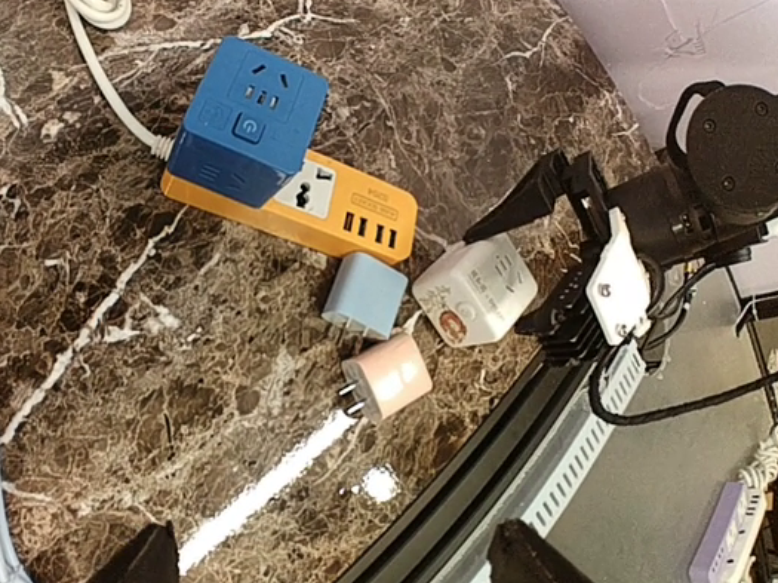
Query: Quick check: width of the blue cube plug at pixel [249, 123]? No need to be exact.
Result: 6 cm
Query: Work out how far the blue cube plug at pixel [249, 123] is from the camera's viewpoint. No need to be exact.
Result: 22 cm
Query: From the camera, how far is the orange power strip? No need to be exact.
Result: 30 cm
